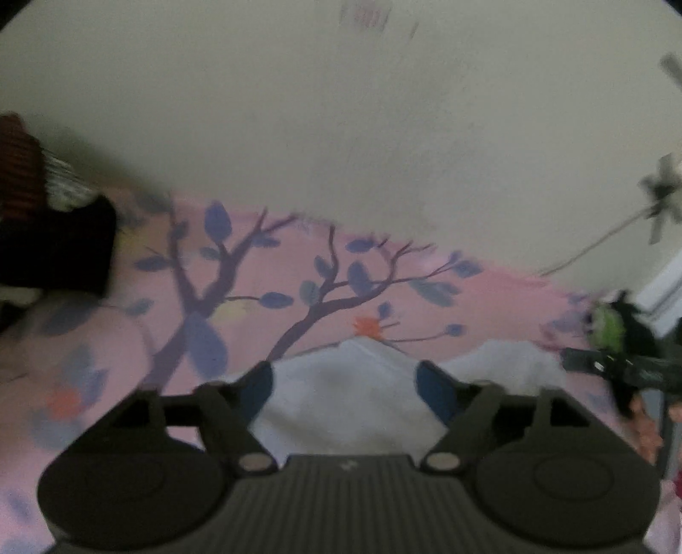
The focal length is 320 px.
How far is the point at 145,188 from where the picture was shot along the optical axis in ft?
0.872

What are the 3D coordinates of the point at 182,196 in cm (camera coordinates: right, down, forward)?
(-16.4, -9.1, 28.0)

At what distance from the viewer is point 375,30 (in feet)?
0.616

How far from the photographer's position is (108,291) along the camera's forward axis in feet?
0.623

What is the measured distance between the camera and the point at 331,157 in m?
0.274

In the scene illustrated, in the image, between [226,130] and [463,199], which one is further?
[463,199]

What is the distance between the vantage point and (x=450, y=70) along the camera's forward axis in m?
0.213

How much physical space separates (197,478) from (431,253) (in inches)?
13.38

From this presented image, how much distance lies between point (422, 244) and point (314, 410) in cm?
23.5

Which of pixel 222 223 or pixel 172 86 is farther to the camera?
pixel 222 223

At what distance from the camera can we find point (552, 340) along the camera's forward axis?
0.342 meters

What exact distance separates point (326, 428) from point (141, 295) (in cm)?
16.2

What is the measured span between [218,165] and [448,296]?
267 millimetres

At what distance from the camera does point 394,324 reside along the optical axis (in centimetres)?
27.2

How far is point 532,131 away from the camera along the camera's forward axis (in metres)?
0.253

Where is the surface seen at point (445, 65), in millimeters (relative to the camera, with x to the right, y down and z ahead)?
(83, -186, 211)

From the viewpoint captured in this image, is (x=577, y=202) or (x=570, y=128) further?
(x=577, y=202)
